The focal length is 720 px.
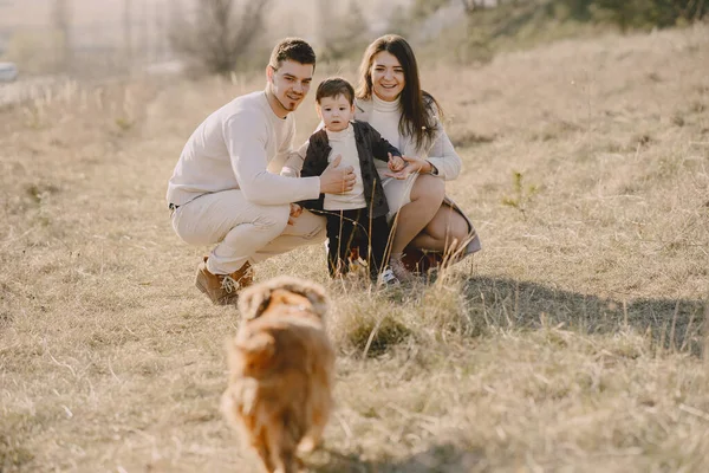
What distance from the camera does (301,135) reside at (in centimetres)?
1047

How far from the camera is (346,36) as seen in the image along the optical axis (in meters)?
29.1

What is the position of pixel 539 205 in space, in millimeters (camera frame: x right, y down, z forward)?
(1615, -273, 6273)

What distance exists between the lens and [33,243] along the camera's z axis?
617cm

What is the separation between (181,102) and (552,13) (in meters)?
16.9

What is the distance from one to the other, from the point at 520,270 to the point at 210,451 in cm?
275

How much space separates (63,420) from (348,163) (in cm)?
213

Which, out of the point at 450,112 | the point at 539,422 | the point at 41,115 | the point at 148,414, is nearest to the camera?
the point at 539,422

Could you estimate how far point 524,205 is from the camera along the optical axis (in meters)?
6.25

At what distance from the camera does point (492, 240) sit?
219 inches

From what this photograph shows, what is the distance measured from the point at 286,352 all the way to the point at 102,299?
9.38ft

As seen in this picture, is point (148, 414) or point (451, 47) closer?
point (148, 414)

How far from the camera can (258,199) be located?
4.16 metres

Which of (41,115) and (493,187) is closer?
(493,187)

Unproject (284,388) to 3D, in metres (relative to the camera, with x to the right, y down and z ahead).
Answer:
(-0.23, 0.51, 2.40)

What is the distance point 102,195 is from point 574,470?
23.3 feet

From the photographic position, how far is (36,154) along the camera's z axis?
10.7 meters

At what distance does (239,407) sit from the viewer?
2490 mm

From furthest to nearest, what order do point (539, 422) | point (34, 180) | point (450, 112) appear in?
point (450, 112) > point (34, 180) > point (539, 422)

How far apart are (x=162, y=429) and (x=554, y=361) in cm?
173

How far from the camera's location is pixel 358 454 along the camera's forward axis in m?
2.73

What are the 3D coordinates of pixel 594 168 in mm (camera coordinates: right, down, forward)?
(2364, -668, 7062)

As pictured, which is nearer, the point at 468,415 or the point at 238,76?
the point at 468,415
